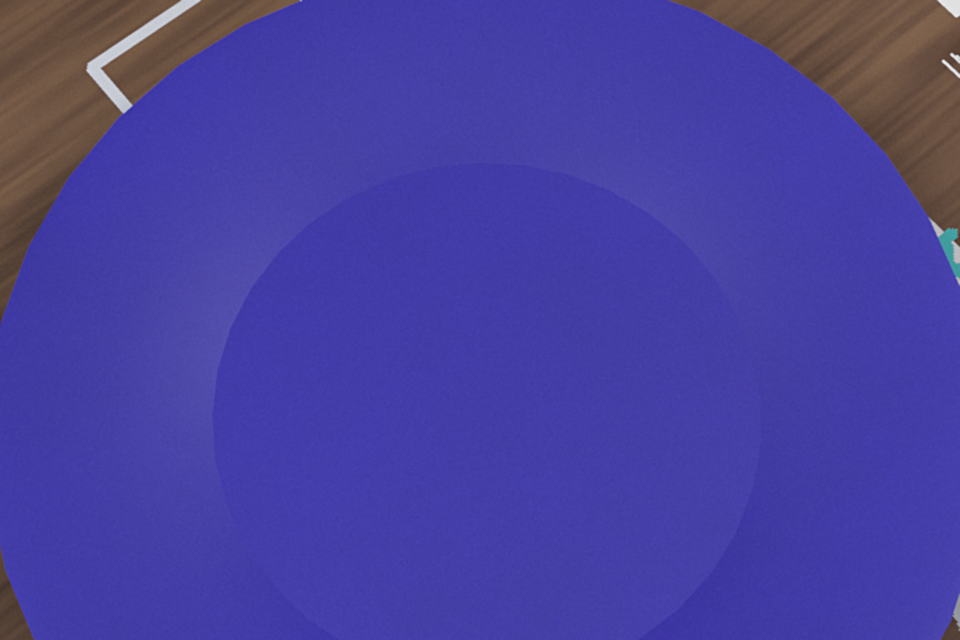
If I'm looking through this camera, how far away is the spot at pixel [458, 591]?
[A] 17 centimetres
[B] 31 centimetres
B
So is the spot at pixel [346, 271] further from the camera than 43 centimetres, would you say?
[A] No
[B] Yes
A
How far away from the viewer does the spot at pixel [601, 135] sit?
[A] 17 centimetres
[B] 8 centimetres
[C] 4 centimetres
[D] 34 centimetres
D
Estimate how far from the lens the spot at pixel [731, 253] is.
[A] 21 centimetres
[B] 34 centimetres
B
the depth at the spot at pixel [854, 147]?
[A] 17 centimetres
[B] 34 centimetres
B
Let me check the distance from the spot at pixel [458, 591] to the spot at pixel [601, 135].
[A] 10 centimetres
[B] 5 centimetres
[C] 17 centimetres
[D] 3 centimetres
A
